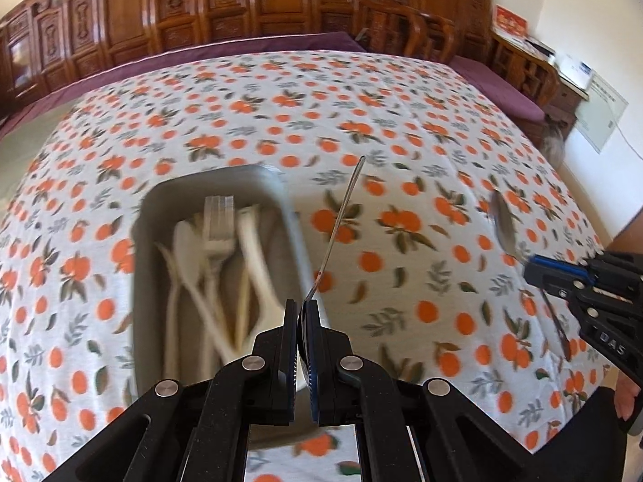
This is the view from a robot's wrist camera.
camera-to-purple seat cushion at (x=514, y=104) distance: 77cm
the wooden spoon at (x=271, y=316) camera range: 20cm
